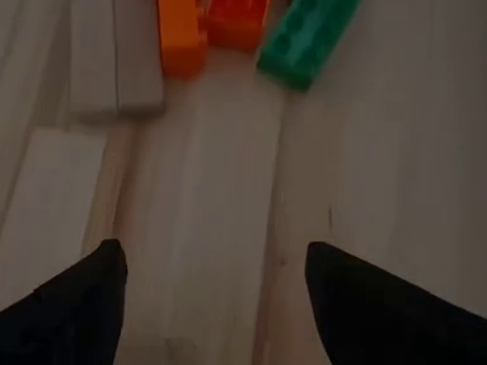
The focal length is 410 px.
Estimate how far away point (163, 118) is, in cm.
23.0
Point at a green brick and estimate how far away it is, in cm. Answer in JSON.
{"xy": [309, 29], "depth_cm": 22.2}
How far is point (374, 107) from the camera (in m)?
0.230
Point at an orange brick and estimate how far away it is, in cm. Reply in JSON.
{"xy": [181, 17], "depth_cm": 21.2}
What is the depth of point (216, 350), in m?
0.200
